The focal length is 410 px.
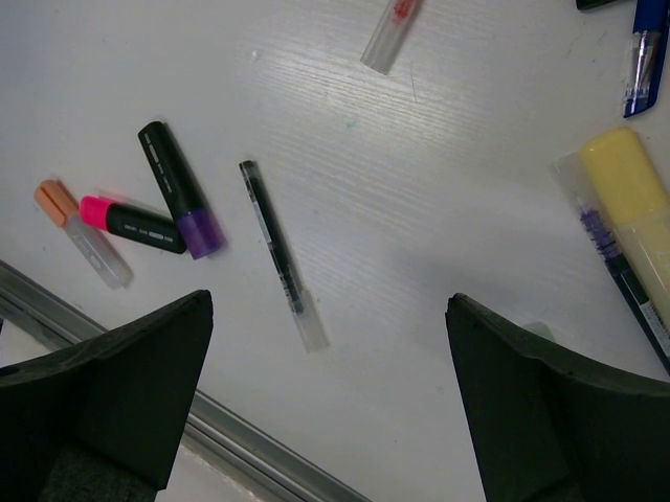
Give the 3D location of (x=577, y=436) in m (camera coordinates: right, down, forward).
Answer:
(0.037, 0.030, 0.065)

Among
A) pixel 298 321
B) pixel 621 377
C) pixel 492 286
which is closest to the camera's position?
pixel 621 377

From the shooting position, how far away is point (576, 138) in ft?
0.669

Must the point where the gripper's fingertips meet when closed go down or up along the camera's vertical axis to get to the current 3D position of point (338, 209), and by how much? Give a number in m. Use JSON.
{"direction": "up", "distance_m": 0.044}

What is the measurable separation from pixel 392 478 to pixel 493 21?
11.91 inches

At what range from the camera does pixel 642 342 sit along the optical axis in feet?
0.700

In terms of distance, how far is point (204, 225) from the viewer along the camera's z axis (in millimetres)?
301

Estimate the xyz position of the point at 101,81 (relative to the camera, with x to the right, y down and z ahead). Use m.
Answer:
(-0.193, -0.133, 0.322)

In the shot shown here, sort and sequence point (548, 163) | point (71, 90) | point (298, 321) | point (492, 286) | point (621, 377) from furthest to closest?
point (71, 90) > point (298, 321) > point (492, 286) > point (548, 163) > point (621, 377)

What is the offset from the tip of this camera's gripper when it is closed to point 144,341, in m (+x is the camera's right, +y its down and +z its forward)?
(-0.043, 0.004, -0.049)

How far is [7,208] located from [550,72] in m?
0.495

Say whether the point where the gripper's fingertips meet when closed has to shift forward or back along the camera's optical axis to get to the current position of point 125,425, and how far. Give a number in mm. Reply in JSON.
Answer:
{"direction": "back", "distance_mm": 57}

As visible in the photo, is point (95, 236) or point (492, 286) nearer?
point (492, 286)

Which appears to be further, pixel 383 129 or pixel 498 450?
pixel 383 129

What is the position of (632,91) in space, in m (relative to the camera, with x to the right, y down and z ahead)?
(0.132, -0.072, 0.186)

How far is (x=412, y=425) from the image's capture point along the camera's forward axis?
282 millimetres

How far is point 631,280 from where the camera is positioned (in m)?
0.202

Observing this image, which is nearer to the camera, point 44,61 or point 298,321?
point 298,321

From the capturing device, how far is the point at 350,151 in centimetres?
25.3

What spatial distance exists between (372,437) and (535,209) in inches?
7.70

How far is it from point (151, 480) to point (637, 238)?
21.6 centimetres

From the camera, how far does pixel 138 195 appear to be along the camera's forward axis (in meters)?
0.334

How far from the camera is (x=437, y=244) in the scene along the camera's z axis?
24.5 centimetres

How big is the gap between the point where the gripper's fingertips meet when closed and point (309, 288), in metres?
0.141

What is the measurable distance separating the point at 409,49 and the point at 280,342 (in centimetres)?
21.8

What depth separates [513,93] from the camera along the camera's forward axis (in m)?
0.210

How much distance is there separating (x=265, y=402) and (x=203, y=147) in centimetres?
20.4
